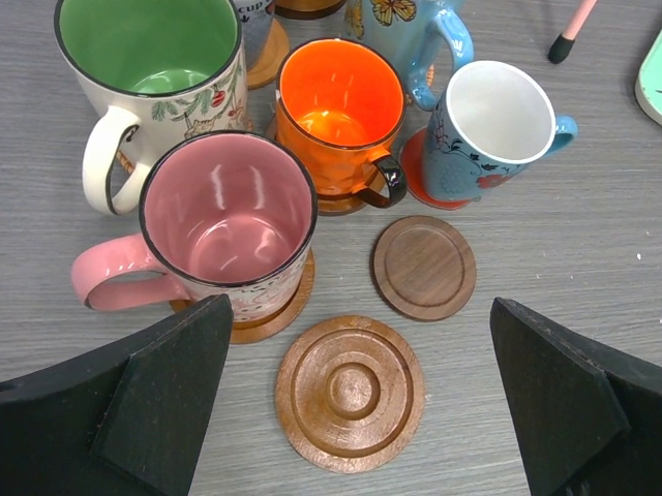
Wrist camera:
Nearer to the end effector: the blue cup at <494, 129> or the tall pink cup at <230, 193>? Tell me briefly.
closer: the tall pink cup
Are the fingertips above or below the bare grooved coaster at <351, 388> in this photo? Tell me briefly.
The fingertips appear above the bare grooved coaster at <351, 388> in the photo.
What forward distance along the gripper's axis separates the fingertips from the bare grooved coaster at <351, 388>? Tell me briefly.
2 inches from the fingertips.
